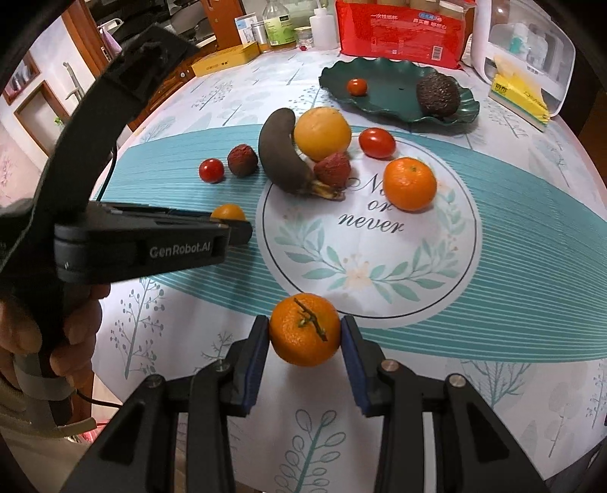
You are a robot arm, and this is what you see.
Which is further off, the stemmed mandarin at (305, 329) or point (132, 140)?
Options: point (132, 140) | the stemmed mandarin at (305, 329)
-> point (132, 140)
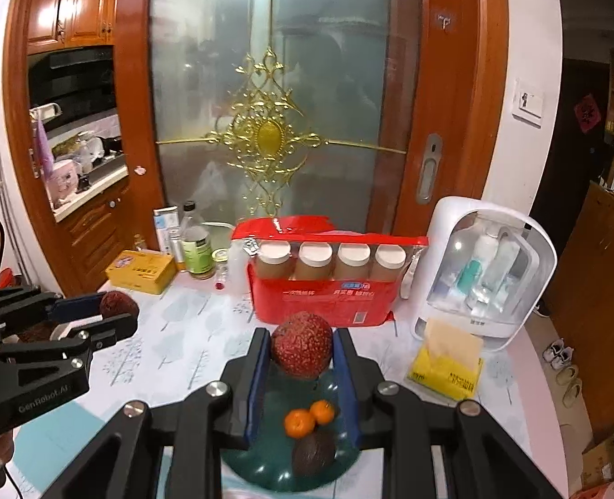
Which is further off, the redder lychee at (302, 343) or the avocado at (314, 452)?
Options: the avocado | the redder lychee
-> the avocado
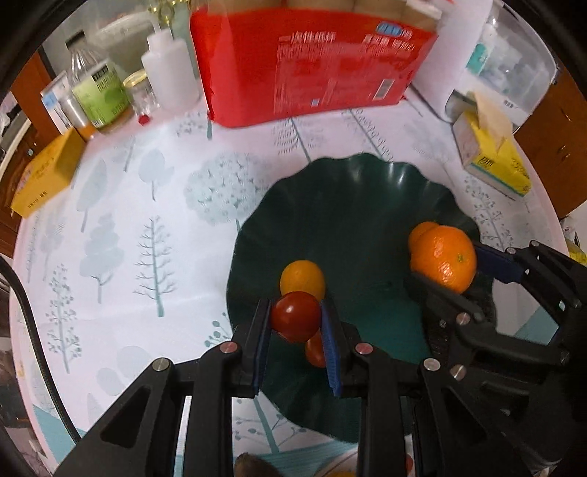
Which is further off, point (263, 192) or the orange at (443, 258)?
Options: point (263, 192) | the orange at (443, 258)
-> point (263, 192)
